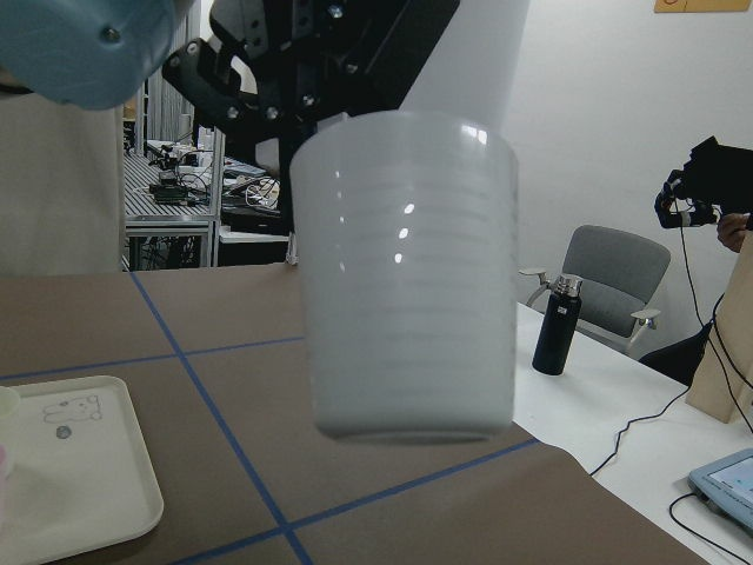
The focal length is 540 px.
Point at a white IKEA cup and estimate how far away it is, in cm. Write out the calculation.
Position in the image: (406, 197)
Endpoints: (403, 112), (403, 440)
Apparent span = 440 − 112 = 328 px
Physical span ≈ 8.9 cm
Distance from the camera = focal length × physical span / apparent span = 540 × 8.9 / 328 = 14.7 cm
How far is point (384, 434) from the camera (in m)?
0.146
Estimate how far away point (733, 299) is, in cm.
112.1
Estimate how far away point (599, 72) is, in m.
2.724
